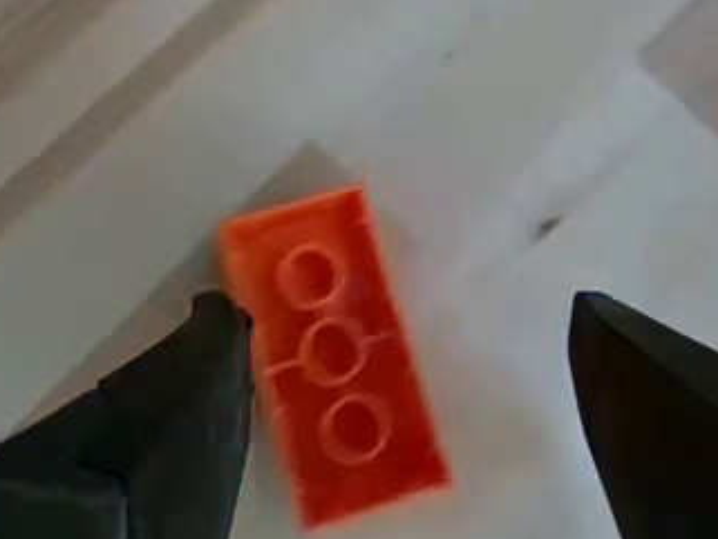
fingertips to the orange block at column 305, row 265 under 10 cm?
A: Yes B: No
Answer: A: Yes
